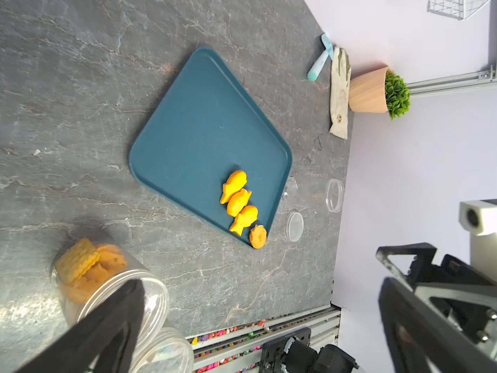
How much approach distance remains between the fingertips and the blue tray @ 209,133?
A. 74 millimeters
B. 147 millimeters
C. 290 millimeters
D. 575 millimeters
C.

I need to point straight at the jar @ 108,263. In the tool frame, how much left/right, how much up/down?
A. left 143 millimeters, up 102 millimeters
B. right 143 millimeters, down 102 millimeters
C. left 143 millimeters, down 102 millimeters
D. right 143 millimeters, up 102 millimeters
C.

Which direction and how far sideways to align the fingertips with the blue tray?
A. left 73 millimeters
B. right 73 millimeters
A.

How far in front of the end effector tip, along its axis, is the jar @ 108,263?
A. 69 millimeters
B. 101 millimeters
B.

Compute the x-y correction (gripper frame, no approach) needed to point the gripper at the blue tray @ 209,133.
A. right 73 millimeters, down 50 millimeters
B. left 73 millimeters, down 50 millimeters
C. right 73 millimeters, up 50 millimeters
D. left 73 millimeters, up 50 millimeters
B.

